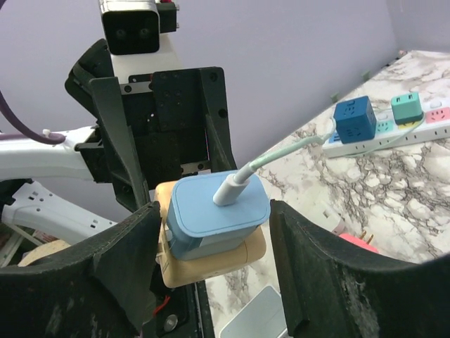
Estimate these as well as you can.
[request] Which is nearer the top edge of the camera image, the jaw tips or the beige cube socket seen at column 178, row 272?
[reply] the jaw tips
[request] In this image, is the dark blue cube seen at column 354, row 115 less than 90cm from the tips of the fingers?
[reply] yes
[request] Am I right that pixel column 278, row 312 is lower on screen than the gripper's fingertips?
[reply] yes
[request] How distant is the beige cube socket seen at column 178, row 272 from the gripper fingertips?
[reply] approximately 3.9cm
